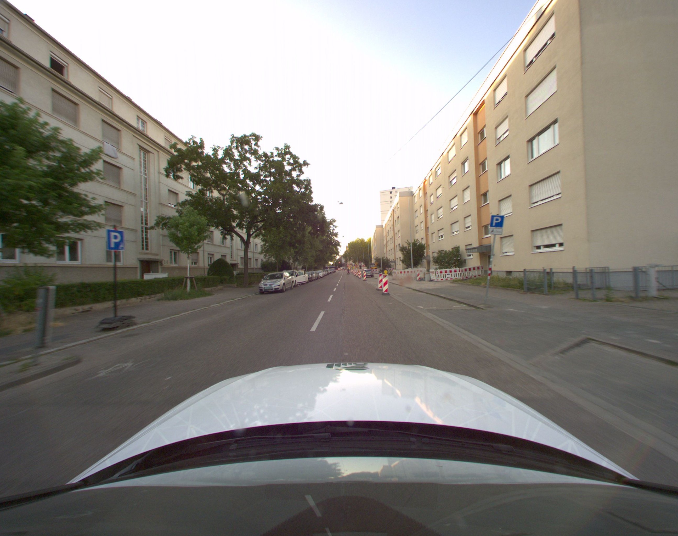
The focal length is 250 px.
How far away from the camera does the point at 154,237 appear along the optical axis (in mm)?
23850

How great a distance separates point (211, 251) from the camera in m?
33.6

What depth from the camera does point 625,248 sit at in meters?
11.7

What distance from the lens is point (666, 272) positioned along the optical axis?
456 inches

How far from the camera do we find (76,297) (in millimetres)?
10074

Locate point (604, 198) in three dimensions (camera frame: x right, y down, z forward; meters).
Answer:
(12.09, -3.09, 11.76)

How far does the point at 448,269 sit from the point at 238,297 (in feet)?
65.0

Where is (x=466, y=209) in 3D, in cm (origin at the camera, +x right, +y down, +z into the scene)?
(1211, -557, 2503)

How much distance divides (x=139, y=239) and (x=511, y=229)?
29.7 metres

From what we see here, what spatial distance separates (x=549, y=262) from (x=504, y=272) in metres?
4.75

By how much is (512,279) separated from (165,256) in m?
29.4

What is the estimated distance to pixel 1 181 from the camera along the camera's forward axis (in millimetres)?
6096

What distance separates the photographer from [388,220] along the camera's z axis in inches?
2716

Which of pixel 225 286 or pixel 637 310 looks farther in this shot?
pixel 225 286

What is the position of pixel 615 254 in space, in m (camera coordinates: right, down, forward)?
(12.57, -0.54, 11.73)

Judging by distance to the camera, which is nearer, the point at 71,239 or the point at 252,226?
the point at 71,239

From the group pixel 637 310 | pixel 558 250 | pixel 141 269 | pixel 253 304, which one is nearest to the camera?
pixel 637 310

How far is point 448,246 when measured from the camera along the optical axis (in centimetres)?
3063

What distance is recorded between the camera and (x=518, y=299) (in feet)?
33.3

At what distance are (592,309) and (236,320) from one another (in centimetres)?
1064

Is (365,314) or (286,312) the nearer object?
(365,314)

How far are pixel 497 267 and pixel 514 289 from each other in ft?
25.8

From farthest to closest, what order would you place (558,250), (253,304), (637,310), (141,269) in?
(141,269) → (558,250) → (253,304) → (637,310)
